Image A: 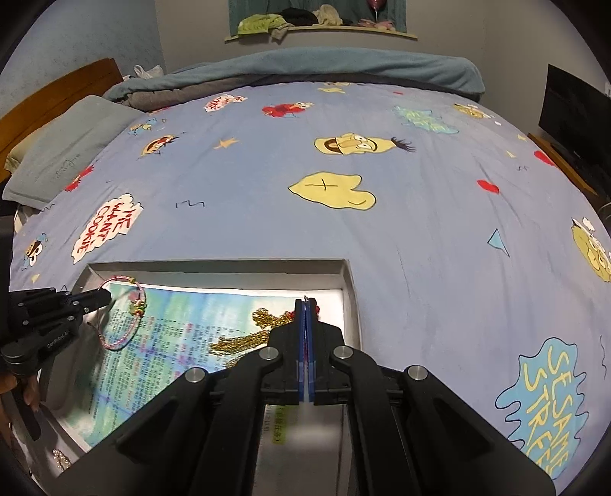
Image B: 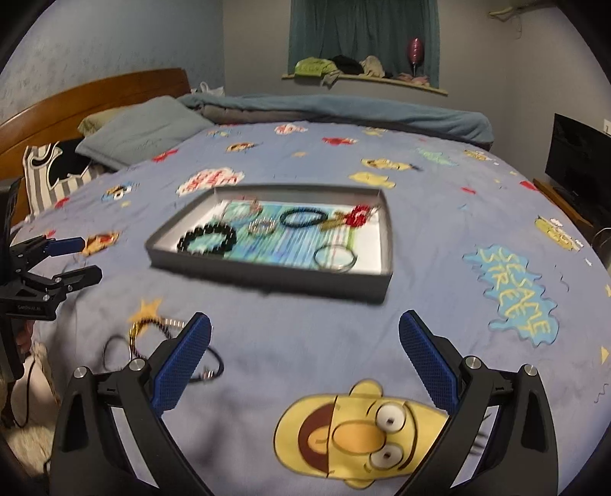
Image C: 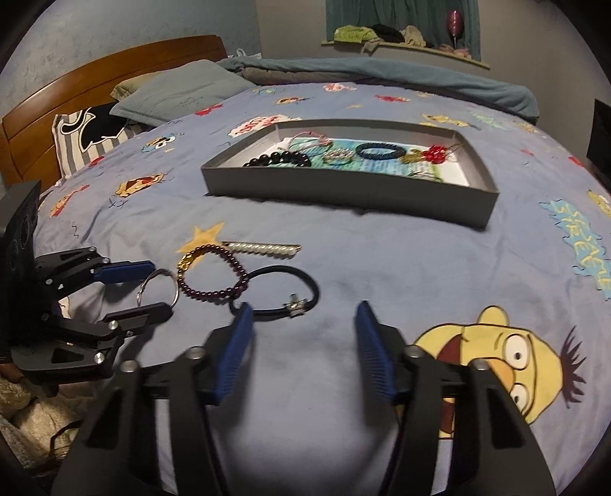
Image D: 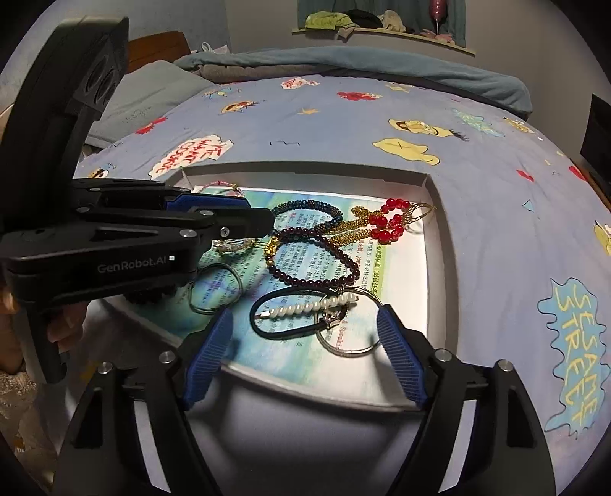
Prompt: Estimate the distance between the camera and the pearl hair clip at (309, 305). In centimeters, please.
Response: 15.0 centimeters.

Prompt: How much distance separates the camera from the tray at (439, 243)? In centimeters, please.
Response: 14.6 centimeters.

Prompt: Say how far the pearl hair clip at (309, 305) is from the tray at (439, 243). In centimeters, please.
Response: 10.0 centimeters.

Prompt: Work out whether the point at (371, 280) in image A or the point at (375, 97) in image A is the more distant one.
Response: The point at (375, 97) in image A.

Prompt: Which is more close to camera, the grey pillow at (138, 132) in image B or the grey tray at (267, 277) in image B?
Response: The grey tray.

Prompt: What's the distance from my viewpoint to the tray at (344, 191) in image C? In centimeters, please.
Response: 18.7 centimeters.

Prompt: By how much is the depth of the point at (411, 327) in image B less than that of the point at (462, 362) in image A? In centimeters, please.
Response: 2.8 centimeters.

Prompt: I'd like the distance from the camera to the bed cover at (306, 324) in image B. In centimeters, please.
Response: 19.0 centimeters.

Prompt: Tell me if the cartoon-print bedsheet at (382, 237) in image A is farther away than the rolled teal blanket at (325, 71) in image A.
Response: Nope.

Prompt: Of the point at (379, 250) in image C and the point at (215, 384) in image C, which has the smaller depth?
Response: The point at (215, 384) in image C.

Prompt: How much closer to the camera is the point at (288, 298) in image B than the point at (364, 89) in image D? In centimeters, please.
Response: 39.1 centimeters.

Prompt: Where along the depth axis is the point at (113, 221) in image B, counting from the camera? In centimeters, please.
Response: 38.3 centimeters.

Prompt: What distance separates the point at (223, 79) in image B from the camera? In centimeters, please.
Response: 188.1 centimeters.

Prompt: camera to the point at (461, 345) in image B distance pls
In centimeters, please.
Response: 15.7 centimeters.

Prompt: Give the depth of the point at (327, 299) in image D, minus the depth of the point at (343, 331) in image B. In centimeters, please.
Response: -3.0 centimeters.

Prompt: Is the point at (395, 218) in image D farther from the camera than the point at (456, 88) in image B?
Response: Nope.

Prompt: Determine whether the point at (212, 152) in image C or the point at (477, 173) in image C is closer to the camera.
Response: The point at (477, 173) in image C.

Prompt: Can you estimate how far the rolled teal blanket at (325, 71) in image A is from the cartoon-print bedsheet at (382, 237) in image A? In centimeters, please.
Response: 84.7 centimeters.

